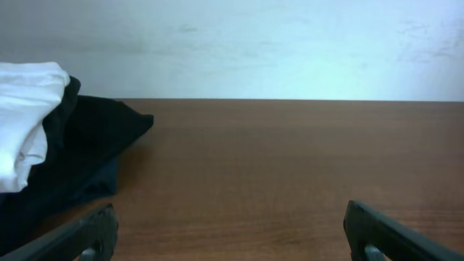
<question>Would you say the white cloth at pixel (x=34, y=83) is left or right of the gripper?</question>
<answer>left</answer>
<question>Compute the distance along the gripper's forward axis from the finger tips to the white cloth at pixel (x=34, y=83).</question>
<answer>9.4 inches</answer>
